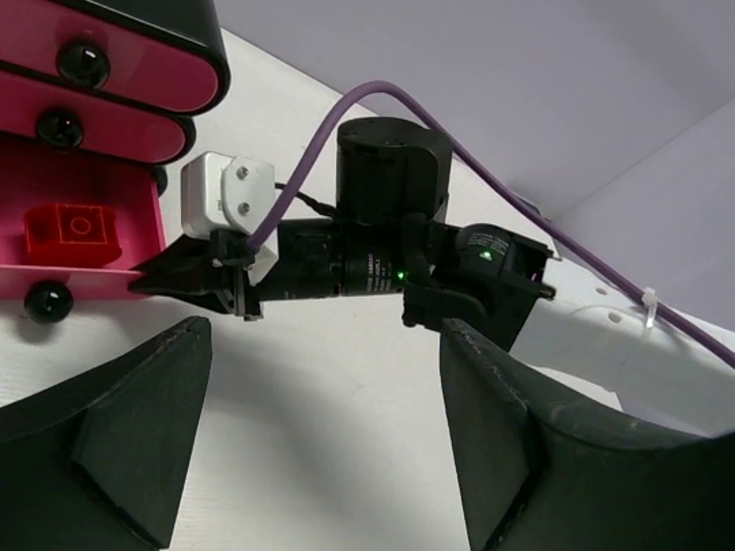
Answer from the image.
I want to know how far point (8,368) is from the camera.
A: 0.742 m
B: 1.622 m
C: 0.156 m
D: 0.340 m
D
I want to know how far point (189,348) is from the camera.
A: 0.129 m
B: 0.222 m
A
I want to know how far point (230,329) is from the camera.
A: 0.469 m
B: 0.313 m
A
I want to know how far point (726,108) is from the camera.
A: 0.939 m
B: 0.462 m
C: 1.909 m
A
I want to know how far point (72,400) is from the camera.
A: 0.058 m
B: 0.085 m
B
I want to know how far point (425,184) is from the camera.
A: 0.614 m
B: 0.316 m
B
